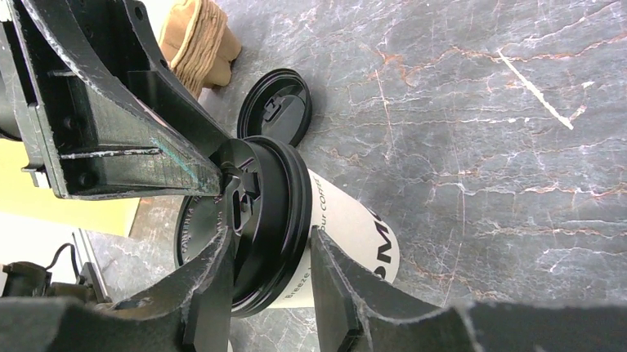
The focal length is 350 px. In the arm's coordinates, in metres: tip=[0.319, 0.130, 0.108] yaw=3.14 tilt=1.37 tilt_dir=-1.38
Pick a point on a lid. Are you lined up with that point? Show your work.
Lid: at (274, 118)
Going straight down, the gripper lands at: (275, 237)
Offset right in the image ≈ -0.106 m
Offset up in the image ≈ 0.169 m
Image right, in the arm's axes = (cos(yaw), sin(yaw)) = (cos(3.14), sin(3.14)) = (-1.000, 0.002)
Image up, in the arm's axes = (-sin(yaw), cos(yaw)) = (-0.002, -1.000)
Move = offset right · image right + offset up · image up = -0.106 · (-1.000, 0.002) + 0.169 · (-0.002, -1.000) = (0.106, -0.169) m
New position = tip + move = (0.319, 0.130) + (0.106, -0.169) = (0.425, -0.039) m
Distance to move = √(0.106² + (-0.169)²) = 0.199 m
Lined up (within 0.02 m)? 0.199 ≥ 0.02, so no
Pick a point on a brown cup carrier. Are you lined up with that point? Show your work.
Brown cup carrier: at (199, 44)
Going straight down, the gripper lands at: (275, 237)
Offset right in the image ≈ -0.176 m
Offset up in the image ≈ 0.280 m
Image right, in the arm's axes = (cos(yaw), sin(yaw)) = (cos(3.14), sin(3.14)) = (-1.000, 0.002)
Image up, in the arm's axes = (-sin(yaw), cos(yaw)) = (-0.002, -1.000)
Move = offset right · image right + offset up · image up = -0.176 · (-1.000, 0.002) + 0.280 · (-0.002, -1.000) = (0.175, -0.280) m
New position = tip + move = (0.319, 0.130) + (0.175, -0.280) = (0.494, -0.150) m
Distance to move = √(0.175² + (-0.280)²) = 0.330 m
Lined up (within 0.02 m)? 0.330 ≥ 0.02, so no
